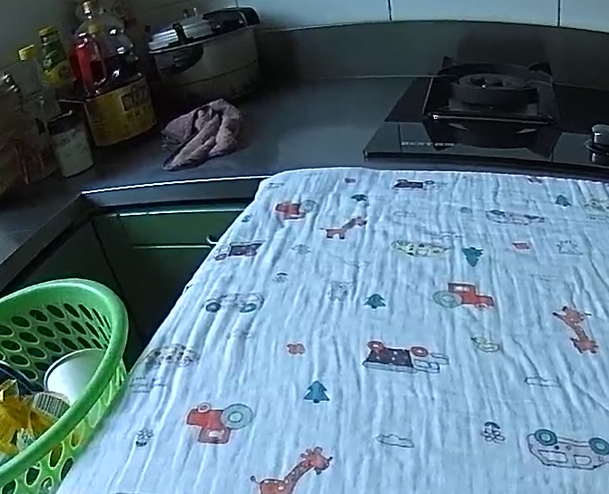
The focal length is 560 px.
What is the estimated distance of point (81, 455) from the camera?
0.338 meters

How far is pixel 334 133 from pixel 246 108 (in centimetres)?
28.1

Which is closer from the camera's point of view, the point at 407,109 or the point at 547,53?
the point at 407,109

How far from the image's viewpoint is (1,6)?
91.0 centimetres

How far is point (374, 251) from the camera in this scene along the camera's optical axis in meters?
0.485

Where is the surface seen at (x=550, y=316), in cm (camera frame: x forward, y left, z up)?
(37.3, -17.6, -4.4)

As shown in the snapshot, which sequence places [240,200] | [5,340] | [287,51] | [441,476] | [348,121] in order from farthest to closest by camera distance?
[287,51] > [348,121] > [240,200] > [5,340] > [441,476]

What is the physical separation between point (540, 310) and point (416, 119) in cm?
50.1

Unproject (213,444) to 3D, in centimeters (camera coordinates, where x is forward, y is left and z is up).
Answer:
(32.5, 5.8, -11.8)

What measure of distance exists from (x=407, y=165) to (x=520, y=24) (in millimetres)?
511

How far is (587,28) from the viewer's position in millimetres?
924

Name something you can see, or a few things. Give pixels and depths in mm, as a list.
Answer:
- table (476,429): 298 mm

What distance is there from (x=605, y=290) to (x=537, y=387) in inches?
5.12

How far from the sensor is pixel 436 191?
1.882 ft

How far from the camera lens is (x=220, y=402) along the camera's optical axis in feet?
1.166

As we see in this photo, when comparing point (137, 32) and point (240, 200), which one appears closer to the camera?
point (240, 200)

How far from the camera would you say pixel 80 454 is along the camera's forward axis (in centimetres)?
34.0

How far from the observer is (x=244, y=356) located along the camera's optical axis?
392 mm
